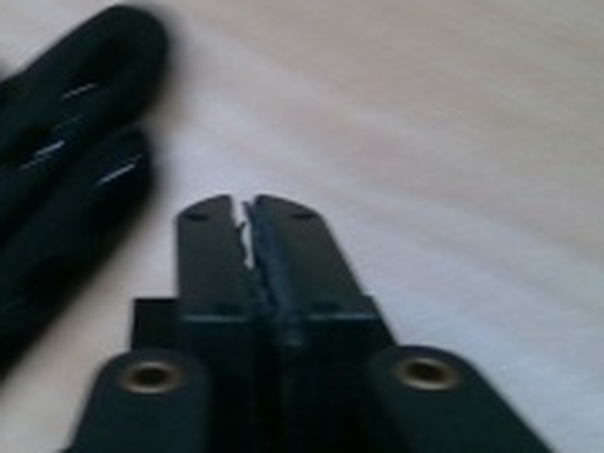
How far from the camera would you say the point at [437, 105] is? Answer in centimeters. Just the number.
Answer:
16.4
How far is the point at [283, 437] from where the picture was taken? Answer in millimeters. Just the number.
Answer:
81
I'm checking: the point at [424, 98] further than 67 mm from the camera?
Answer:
yes
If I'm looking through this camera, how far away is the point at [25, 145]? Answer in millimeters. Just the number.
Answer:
155
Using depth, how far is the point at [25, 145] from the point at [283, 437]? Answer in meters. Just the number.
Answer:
0.103
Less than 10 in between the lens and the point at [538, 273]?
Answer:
yes
